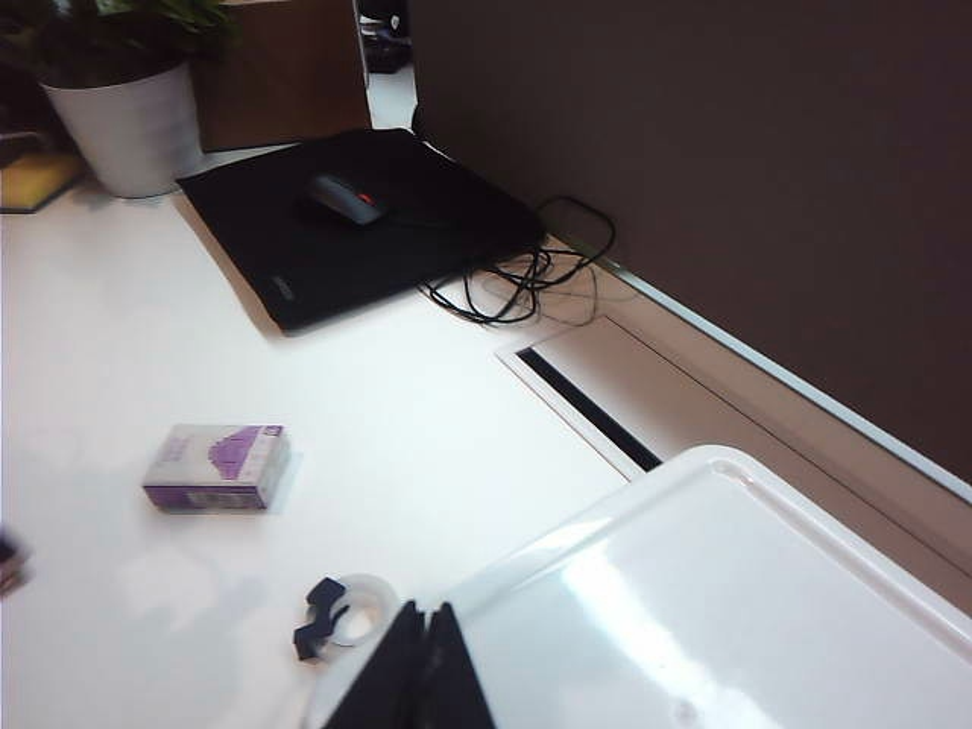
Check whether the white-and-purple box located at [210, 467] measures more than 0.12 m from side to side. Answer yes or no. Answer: no
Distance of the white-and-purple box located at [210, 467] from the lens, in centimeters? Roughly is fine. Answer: 43
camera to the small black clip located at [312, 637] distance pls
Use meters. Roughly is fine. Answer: 0.35
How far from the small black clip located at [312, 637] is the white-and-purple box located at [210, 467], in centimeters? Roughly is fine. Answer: 14
